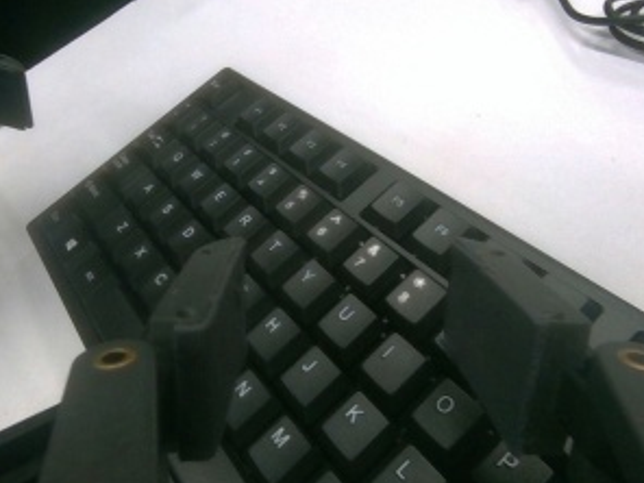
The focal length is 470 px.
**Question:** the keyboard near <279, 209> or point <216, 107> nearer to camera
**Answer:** The keyboard near <279, 209>

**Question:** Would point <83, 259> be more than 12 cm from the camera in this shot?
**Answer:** Yes

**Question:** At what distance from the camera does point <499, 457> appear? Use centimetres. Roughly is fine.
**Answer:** Roughly 11 cm

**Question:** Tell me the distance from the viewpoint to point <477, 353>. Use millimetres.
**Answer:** Roughly 89 mm

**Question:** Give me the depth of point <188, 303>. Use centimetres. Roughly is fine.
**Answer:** Roughly 7 cm

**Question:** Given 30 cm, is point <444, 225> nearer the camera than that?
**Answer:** Yes

